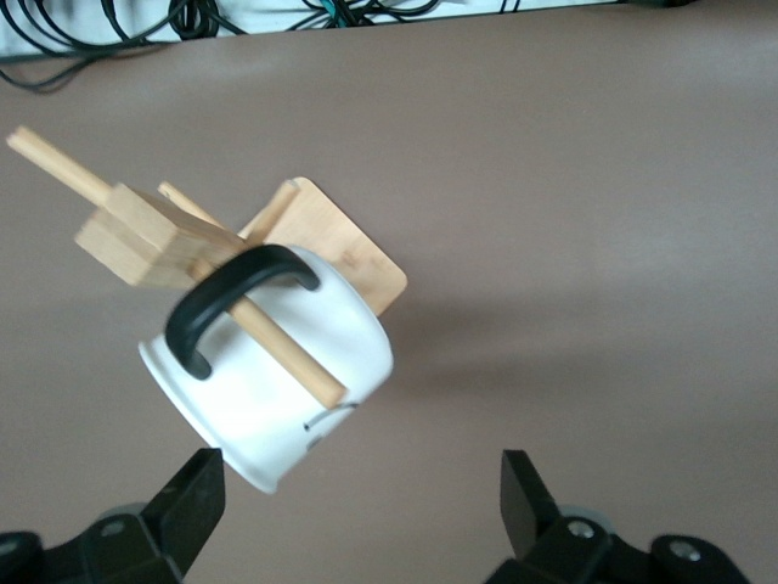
Q: how much to move the arm left or right and up or down so it lines up with the cup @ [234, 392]
Roughly is fine.
A: Shift 57 mm left and 19 mm up.
Q: By how much should the gripper move forward to bring its tips level with the cup? Roughly is fine.
A: Approximately 37 mm.
